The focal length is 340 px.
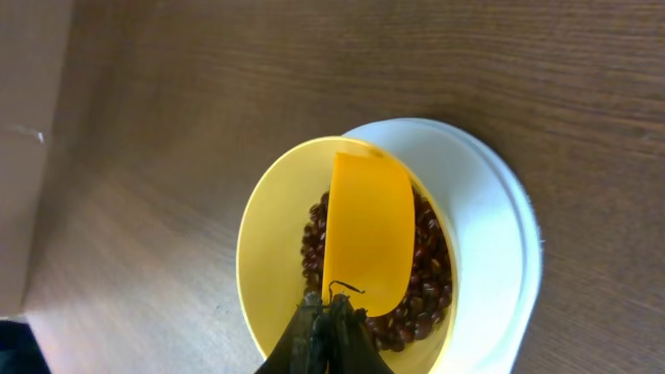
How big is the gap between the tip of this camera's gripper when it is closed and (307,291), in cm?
10.9

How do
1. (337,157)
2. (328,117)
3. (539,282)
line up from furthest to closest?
(328,117), (539,282), (337,157)

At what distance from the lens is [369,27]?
0.809 ft

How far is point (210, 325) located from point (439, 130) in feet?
0.95

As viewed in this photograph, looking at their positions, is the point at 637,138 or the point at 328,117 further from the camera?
the point at 328,117

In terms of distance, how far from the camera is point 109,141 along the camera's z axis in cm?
51.4

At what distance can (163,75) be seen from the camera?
42.8 centimetres

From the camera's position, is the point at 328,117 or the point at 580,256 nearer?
the point at 580,256

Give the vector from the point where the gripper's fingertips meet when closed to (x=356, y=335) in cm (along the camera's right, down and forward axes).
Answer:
(0.6, -0.5, -2.7)

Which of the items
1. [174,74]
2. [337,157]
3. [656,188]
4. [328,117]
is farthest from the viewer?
[174,74]

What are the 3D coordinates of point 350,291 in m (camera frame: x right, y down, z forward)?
(0.007, 0.033, 0.105)

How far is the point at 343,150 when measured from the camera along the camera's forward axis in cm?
15.0

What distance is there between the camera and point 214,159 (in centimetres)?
34.9

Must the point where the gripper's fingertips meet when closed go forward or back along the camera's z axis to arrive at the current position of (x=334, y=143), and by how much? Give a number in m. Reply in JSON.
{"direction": "forward", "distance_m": 0.058}

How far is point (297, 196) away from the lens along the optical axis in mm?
196

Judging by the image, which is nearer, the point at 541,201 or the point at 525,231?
the point at 525,231

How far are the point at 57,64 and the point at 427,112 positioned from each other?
2.599ft

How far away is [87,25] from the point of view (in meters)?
0.61

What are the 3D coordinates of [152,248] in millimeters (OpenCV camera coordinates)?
(-218, 76, 412)

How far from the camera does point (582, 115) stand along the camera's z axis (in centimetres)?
16.7

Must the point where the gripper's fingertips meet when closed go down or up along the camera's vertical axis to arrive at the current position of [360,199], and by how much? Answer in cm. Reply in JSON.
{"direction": "up", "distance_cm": 3.0}

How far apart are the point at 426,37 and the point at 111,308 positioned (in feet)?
1.71

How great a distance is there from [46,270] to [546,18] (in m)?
0.86

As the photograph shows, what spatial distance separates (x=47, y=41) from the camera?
2.147 ft

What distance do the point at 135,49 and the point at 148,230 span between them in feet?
0.87

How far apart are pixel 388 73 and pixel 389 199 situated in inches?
5.74

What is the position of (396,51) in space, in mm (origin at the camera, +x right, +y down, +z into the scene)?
(46, -93, 232)
